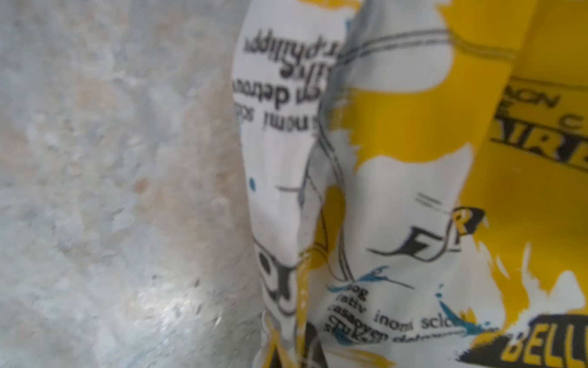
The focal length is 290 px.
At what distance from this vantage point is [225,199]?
0.096 metres

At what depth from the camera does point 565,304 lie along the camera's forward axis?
10.0 cm

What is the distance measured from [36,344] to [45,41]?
0.095 m

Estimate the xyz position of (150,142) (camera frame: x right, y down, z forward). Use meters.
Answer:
(-0.046, -0.012, 0.092)

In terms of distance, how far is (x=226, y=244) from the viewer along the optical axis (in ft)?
0.321

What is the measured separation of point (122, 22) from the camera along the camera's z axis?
86 millimetres

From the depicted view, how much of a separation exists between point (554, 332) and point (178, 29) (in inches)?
6.17

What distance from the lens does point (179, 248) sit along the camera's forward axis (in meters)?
0.097

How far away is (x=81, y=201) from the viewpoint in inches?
3.69

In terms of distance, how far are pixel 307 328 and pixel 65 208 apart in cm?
8.6

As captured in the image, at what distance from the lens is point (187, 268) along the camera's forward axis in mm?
99

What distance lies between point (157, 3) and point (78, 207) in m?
0.065

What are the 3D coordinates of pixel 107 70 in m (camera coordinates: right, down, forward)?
(-0.058, -0.033, 0.088)

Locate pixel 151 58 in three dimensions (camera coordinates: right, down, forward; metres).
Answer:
(-0.044, -0.036, 0.088)

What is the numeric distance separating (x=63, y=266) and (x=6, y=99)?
0.172ft

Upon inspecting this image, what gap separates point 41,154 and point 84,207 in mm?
20

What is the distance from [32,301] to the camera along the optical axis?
0.098 metres

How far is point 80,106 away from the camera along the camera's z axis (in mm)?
89
